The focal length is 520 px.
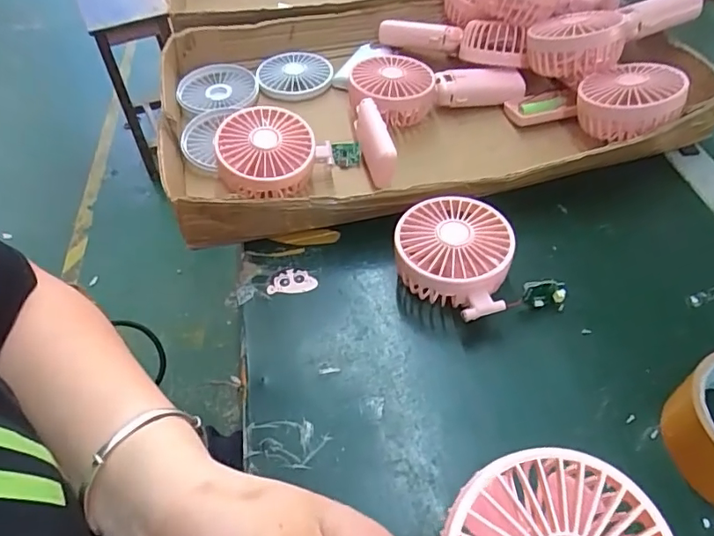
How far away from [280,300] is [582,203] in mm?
283

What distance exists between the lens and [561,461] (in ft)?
0.68

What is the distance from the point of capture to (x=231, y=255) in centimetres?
132.0

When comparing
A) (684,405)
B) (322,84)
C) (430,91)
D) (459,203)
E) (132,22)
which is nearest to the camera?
(684,405)

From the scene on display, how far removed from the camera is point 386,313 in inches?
15.92

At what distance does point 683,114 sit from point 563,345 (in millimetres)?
244

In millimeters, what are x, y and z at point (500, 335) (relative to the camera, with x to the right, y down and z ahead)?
(109, 51, 398)

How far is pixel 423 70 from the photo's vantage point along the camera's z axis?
546 mm

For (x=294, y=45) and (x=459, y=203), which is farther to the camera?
(x=294, y=45)

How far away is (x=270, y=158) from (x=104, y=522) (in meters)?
0.31

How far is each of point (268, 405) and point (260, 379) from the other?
19 millimetres

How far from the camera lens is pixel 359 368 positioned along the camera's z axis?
0.38 m

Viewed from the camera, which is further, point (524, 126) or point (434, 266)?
point (524, 126)

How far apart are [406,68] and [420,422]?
0.37m

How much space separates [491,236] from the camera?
1.294 ft

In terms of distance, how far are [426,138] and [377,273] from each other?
19.3cm

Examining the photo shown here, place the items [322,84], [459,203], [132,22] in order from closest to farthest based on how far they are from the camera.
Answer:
[459,203] → [322,84] → [132,22]

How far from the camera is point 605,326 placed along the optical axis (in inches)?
15.28

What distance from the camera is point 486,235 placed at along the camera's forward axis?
15.56 inches

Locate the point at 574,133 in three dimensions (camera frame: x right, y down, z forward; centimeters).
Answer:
(22.5, -13.9, 54.3)

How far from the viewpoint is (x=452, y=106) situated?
1.818 ft

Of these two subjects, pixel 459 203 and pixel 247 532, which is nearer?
pixel 247 532

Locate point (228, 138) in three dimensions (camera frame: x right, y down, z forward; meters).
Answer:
(-0.115, -0.115, 0.468)
